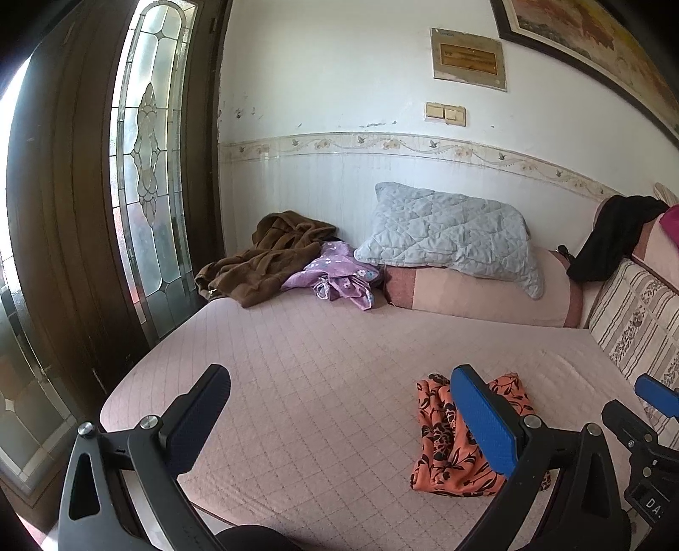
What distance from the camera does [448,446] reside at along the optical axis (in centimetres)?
31.0

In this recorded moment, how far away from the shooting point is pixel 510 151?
0.75 metres

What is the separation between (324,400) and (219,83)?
1.44 m

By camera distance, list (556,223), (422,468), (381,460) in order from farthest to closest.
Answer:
(556,223), (381,460), (422,468)

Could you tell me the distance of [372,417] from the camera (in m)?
0.41

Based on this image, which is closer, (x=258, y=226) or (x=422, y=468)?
(x=422, y=468)

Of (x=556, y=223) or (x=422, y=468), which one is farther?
(x=556, y=223)

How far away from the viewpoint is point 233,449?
324 millimetres

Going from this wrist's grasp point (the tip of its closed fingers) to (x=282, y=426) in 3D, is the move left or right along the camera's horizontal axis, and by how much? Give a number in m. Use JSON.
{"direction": "left", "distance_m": 0.094}

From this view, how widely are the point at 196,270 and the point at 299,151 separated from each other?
69.7 cm

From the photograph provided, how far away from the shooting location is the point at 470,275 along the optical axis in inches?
27.59

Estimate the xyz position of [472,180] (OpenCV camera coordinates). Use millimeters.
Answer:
(519, -429, 854)

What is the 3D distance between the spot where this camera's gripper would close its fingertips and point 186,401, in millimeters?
78

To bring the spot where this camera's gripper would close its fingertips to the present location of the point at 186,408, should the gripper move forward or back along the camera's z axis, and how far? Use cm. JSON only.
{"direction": "back", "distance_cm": 6.0}

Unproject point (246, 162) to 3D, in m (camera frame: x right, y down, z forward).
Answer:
(-0.449, -0.619, 1.094)

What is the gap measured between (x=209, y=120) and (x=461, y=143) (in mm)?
1122

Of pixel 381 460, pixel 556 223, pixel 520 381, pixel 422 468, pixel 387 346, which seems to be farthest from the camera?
pixel 556 223

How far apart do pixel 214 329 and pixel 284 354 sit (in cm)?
21.6

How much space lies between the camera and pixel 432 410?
0.38 meters

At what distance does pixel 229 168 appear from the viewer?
3.694 feet

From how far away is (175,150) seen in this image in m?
0.78

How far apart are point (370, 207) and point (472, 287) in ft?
1.73

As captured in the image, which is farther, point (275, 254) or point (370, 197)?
point (370, 197)

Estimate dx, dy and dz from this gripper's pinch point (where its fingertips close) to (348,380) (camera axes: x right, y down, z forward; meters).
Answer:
(0.018, 0.145, 0.362)

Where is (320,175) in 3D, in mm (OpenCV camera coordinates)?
(-82, -490, 1029)

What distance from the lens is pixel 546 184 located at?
750mm

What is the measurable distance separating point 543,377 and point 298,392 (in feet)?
1.91
